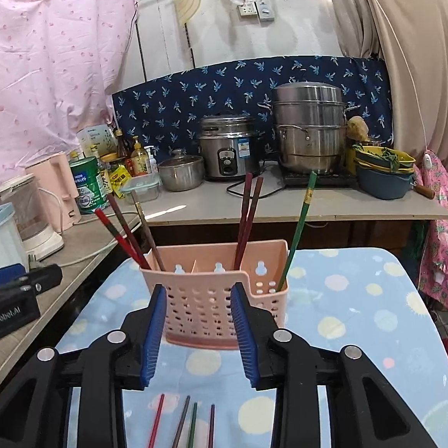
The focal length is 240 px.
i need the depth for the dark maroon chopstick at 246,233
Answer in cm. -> Looks like 29.8 cm.
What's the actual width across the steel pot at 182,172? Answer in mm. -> That'd be about 181 mm.
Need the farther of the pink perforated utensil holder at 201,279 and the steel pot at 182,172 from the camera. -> The steel pot, by depth.
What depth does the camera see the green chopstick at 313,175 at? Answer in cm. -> The camera is 26.3 cm from the green chopstick at 313,175.
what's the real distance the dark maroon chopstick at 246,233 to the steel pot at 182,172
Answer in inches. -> Around 25.8 in, point to point.
